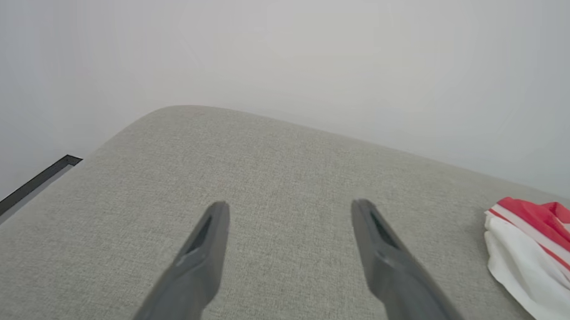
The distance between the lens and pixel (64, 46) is 59.0 centimeters.
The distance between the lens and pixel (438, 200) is 32.2 centimeters.
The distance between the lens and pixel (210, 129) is 40.4 centimeters.
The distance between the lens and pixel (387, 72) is 51.6 centimeters.
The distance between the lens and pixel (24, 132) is 65.4 centimeters.
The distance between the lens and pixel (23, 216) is 25.2 centimeters.
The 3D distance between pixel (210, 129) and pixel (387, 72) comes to 31.2 centimeters.
